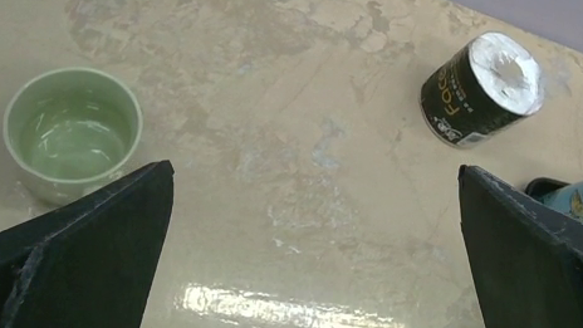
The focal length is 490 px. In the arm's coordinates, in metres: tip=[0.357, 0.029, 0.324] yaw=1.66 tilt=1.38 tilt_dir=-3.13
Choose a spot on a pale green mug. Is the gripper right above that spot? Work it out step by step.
Pale green mug: pixel (74, 120)
Going straight down, the gripper lands at: (183, 298)
Gap right in the image ~ -0.113 m
Gap up in the image ~ 0.134 m
Image right, in the arm's axes = (cos(yaw), sin(yaw)) = (cos(1.66), sin(1.66)) = (-0.089, 0.996)
Image up, in the arm's axes = (-sin(yaw), cos(yaw)) = (-0.996, -0.089)
Move = gap right * image right + gap up * image up = -0.113 * (-0.089, 0.996) + 0.134 * (-0.996, -0.089) = (-0.123, -0.124) m
New position = tip + move = (0.357, 0.029) + (-0.123, -0.124) = (0.234, -0.095) m
Distance to move = sqrt((-0.123)**2 + (-0.124)**2) = 0.175 m
Lined up (within 0.02 m)? 0.175 >= 0.02, so no
